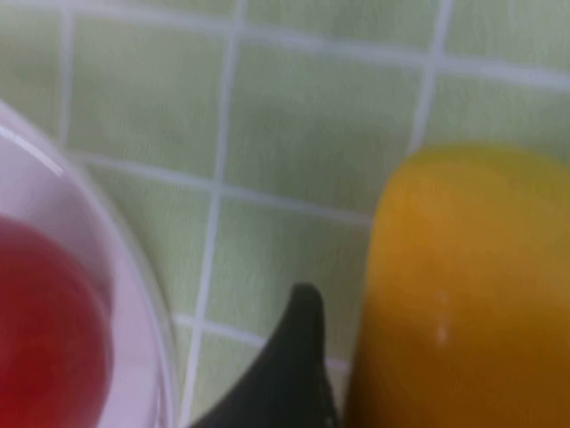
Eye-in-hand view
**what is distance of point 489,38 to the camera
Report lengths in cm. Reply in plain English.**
The camera depth at point 489,38 is 13.7 centimetres.

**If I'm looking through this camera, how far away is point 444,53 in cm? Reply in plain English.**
Looking through the camera, point 444,53 is about 14.0 centimetres away.

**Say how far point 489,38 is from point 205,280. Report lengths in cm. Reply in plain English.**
Taking depth into account, point 489,38 and point 205,280 are 10.4 centimetres apart.

